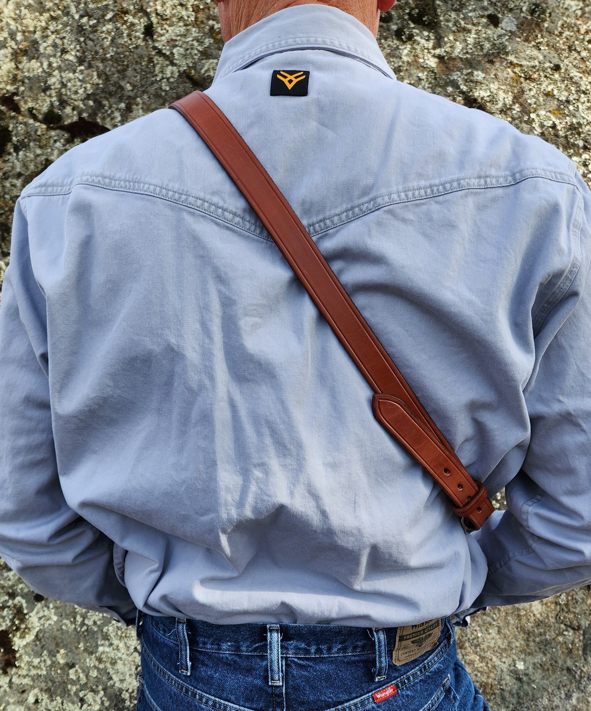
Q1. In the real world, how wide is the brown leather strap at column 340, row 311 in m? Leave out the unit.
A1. 0.027

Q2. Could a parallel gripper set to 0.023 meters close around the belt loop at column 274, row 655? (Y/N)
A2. Y.

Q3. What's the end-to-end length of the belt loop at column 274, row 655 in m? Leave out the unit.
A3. 0.057

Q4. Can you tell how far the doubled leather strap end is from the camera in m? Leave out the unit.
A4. 0.805

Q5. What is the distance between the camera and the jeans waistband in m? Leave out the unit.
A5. 0.810

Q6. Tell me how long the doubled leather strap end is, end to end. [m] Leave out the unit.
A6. 0.156

